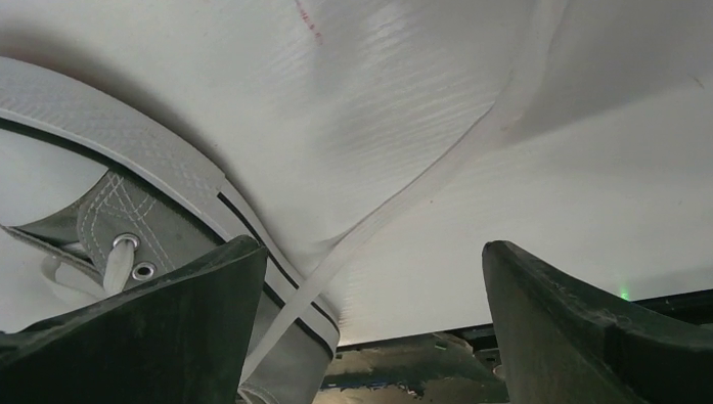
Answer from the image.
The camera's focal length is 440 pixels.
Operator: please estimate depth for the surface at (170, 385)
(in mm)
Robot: Estimated at 87 mm.
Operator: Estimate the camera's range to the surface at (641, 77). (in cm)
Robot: The surface at (641, 77) sits about 13.7 cm away.
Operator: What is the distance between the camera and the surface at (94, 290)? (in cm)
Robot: It's about 20.4 cm away.
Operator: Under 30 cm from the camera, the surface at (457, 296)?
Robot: Yes
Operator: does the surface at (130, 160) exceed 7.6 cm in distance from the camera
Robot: Yes
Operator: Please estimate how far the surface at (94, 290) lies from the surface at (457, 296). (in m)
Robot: ~0.187 m
